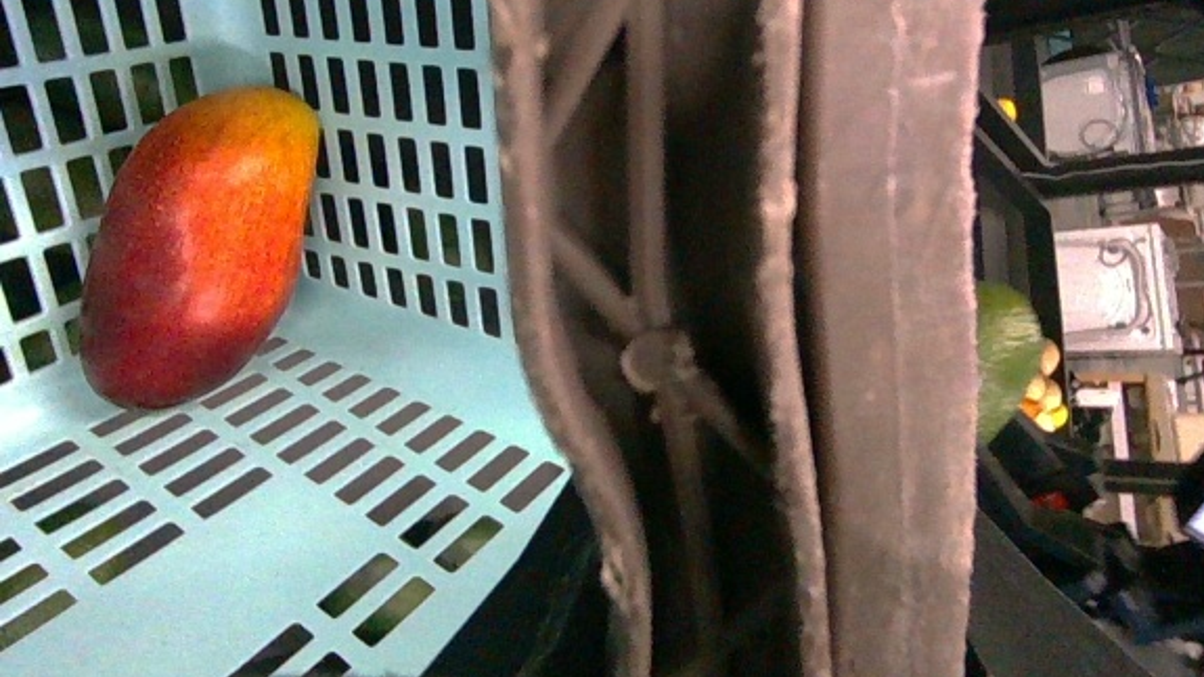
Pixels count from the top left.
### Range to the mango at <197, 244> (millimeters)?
Its depth is about 278 mm.

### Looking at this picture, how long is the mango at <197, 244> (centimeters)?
Around 12 cm, longest side.

